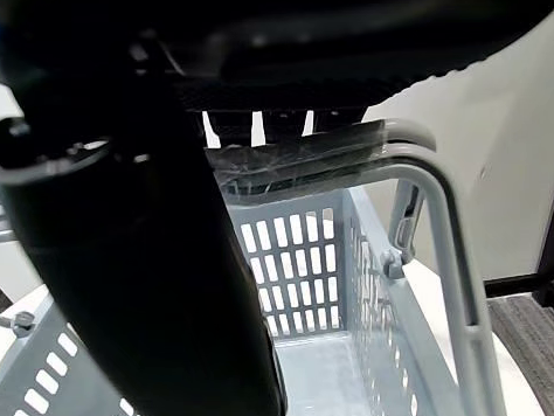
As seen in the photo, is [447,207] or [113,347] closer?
[113,347]

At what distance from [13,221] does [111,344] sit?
0.03 meters

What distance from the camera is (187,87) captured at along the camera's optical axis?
65 mm

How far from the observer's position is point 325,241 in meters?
0.35

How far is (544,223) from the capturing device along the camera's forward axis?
0.78 metres

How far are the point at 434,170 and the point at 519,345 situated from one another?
3.021 ft

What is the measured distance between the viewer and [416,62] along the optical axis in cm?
6.5

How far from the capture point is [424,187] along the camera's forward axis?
0.10 m

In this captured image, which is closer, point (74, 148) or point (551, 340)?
point (74, 148)

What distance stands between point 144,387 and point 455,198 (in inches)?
3.56

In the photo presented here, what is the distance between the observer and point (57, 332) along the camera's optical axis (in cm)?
24.7

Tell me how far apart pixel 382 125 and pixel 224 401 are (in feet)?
0.26

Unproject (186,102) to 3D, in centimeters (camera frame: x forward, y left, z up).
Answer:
(7.0, 1.8, 2.1)

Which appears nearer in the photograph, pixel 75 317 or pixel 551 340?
pixel 75 317

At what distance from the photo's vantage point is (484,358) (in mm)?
112

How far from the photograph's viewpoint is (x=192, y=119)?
70mm

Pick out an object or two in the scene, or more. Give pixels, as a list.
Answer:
- basket [293,268]

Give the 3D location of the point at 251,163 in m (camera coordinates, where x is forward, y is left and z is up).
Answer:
(0.098, 0.007, 0.013)
